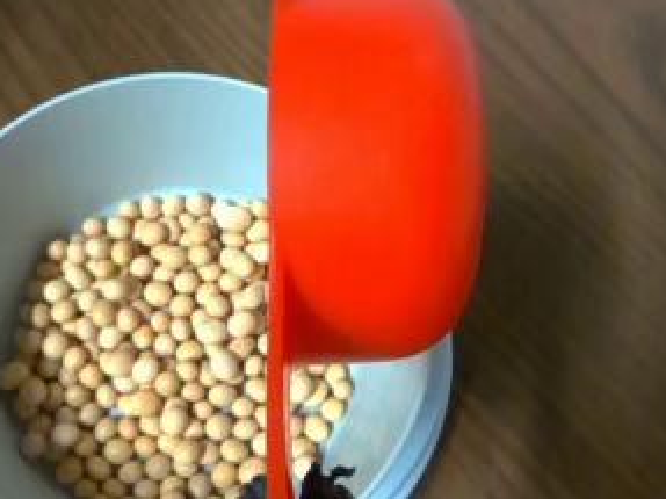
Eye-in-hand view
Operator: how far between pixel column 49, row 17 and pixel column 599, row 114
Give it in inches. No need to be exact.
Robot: Approximately 8 inches
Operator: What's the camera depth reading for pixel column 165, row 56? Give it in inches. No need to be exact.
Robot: Approximately 11 inches
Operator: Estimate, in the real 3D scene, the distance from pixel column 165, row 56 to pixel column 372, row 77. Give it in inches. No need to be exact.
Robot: Approximately 8 inches
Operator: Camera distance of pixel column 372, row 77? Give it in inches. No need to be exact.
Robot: Approximately 4 inches
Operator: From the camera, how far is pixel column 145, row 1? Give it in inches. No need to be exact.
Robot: Approximately 12 inches
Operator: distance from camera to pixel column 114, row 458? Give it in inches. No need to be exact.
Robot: Approximately 7 inches
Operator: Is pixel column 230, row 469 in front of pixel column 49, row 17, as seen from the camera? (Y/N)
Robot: Y
